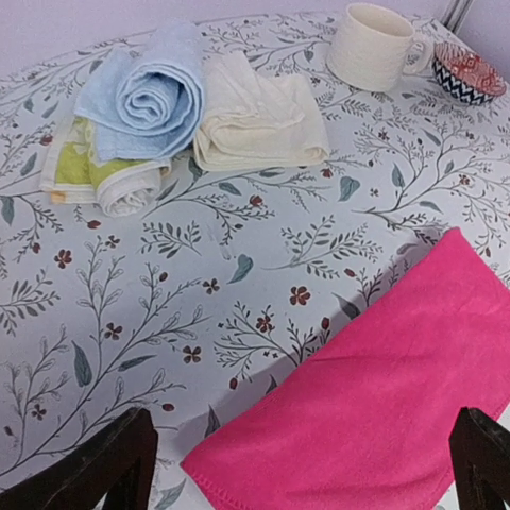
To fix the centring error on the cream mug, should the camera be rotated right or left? right
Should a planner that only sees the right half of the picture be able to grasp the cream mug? yes
